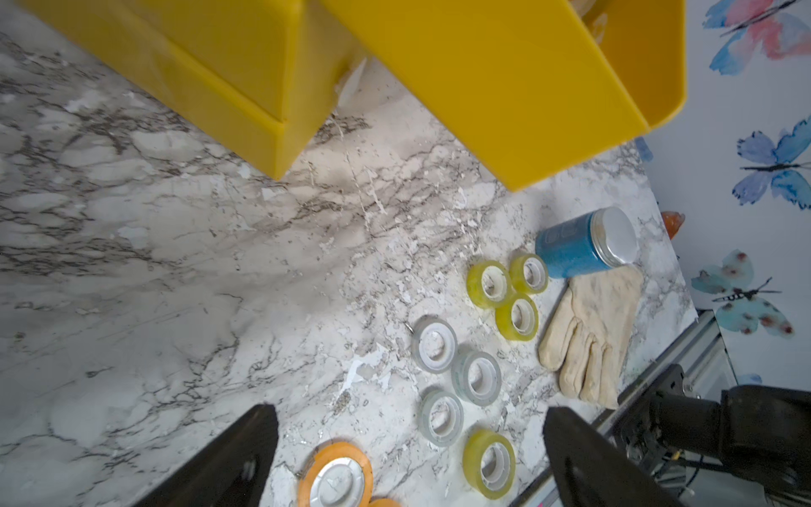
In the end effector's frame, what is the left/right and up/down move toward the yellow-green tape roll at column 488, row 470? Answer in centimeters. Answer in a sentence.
The gripper should go 7.6 cm to the right and 20.4 cm down.
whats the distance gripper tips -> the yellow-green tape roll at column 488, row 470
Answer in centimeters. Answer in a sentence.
Distance is 23.7 cm.
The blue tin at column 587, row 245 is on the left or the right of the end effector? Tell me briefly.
Right, that's it.
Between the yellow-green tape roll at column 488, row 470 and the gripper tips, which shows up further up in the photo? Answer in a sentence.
In the photo, the gripper tips appear further up.
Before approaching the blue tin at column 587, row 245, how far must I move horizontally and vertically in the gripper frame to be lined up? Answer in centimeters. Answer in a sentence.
The sideways and vertical offset from the gripper's axis to the blue tin at column 587, row 245 is 19.2 cm to the right and 3.8 cm down.
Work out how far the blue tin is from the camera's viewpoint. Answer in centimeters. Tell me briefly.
Maybe 30.6 cm.
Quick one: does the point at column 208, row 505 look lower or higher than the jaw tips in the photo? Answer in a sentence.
The point at column 208, row 505 is lower in the photo.
